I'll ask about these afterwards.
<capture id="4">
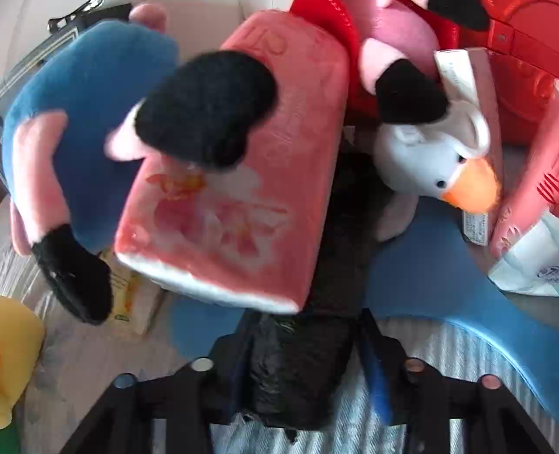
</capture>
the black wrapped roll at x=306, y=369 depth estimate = 80 millimetres
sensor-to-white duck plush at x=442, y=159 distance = 82 millimetres
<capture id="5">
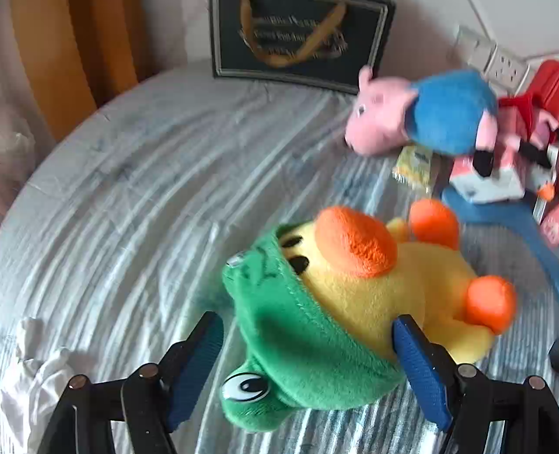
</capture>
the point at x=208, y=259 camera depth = 212 millimetres
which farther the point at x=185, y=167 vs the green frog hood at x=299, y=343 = the point at x=185, y=167
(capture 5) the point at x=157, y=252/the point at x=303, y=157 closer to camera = the point at x=157, y=252
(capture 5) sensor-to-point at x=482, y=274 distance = 208 millimetres
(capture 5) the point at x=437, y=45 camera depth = 326 millimetres
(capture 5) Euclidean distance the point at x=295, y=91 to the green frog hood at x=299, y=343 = 370 millimetres
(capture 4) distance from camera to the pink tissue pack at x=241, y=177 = 60 millimetres
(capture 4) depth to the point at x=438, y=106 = 65 millimetres
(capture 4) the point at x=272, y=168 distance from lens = 64 millimetres
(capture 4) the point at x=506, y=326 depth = 97 millimetres
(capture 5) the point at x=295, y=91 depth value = 372 millimetres
